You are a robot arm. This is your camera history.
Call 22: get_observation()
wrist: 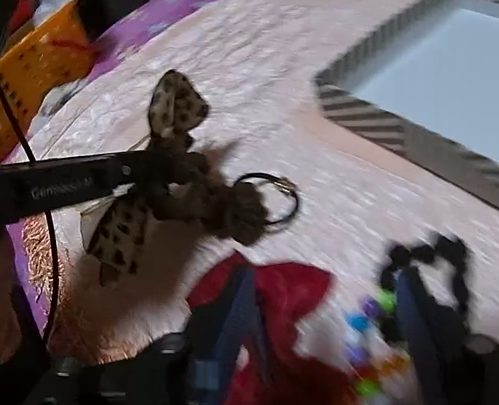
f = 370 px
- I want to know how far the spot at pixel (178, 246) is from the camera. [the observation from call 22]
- ~24.4 cm
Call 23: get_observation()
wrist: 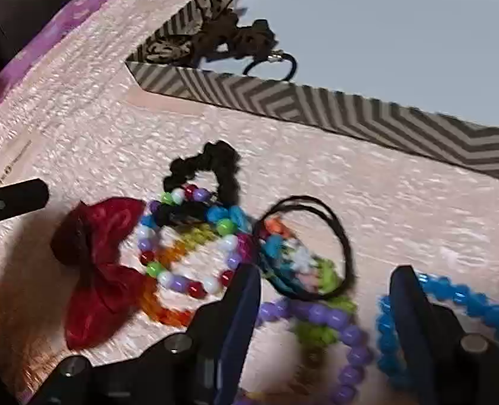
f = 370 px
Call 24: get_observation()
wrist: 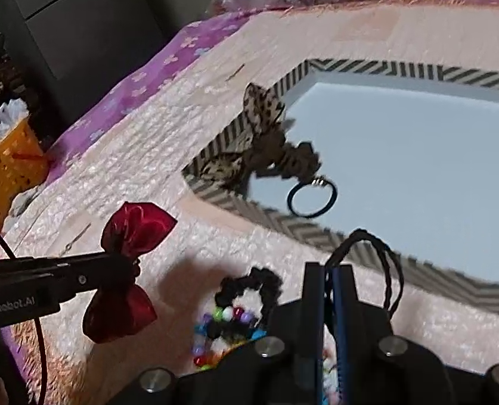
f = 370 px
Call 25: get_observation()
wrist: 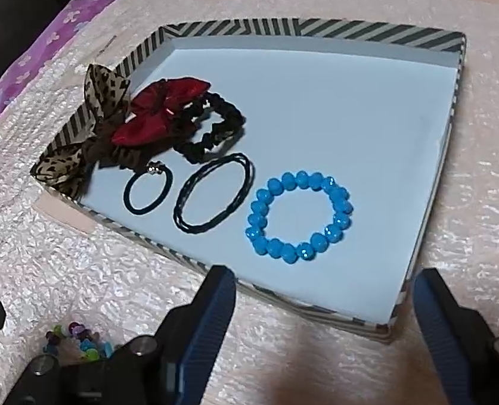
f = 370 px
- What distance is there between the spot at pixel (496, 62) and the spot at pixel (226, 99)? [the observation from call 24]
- ~38.1 cm
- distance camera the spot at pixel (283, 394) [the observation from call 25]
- ~16.6 cm
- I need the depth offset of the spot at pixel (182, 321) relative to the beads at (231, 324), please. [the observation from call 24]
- ~3.9 cm
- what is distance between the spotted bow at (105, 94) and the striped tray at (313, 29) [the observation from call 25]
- ~20.9 cm
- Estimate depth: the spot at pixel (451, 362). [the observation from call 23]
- ~6.7 cm
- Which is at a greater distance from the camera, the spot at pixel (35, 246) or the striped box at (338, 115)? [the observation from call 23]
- the spot at pixel (35, 246)
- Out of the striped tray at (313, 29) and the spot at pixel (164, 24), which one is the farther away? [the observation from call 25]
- the spot at pixel (164, 24)
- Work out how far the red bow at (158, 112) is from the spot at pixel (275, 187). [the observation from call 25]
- ~13.1 cm
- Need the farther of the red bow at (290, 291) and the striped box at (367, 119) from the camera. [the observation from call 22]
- the striped box
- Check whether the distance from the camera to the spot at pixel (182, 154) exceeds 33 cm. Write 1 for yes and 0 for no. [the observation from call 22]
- 0
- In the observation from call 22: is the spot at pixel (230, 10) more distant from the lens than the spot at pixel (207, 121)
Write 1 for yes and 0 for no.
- 1
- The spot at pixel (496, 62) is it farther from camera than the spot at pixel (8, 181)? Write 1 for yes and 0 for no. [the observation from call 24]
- 0
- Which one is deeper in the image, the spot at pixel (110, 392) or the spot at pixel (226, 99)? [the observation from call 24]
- the spot at pixel (226, 99)
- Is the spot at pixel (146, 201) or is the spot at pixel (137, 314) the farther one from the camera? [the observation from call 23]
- the spot at pixel (146, 201)
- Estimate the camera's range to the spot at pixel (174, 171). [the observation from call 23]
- ~23.7 cm
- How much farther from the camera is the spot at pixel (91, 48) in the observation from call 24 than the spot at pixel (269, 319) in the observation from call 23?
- 112.1 cm
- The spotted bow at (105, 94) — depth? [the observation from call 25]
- ~33.4 cm
